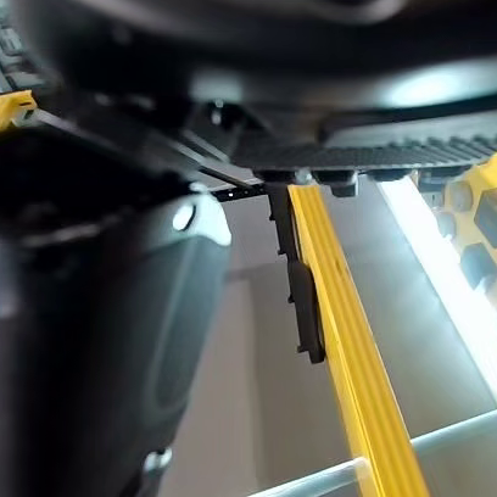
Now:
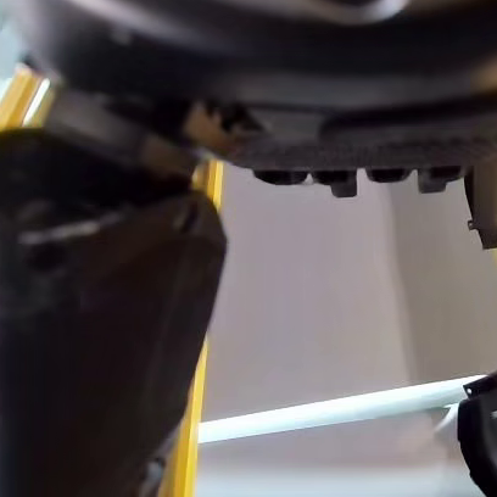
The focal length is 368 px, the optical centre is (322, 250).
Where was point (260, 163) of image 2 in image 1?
on the gripper
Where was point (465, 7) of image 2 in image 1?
on the gripper
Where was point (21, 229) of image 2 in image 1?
on the gripper
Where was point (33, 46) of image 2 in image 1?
on the gripper
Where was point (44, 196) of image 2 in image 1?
on the gripper
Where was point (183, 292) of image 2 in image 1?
on the gripper
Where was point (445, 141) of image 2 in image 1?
on the gripper
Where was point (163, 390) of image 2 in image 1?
on the gripper
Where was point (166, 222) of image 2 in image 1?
on the gripper
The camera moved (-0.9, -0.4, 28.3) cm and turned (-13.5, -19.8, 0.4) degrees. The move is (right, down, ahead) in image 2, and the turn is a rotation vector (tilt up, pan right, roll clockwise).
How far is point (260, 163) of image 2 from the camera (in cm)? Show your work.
Same point in image 1: it moves with the camera, so can't triangulate
Depth by eye ≈ 6.7 cm
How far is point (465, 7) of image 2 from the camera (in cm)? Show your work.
Same point in image 1: it moves with the camera, so can't triangulate
Depth by eye ≈ 4.4 cm
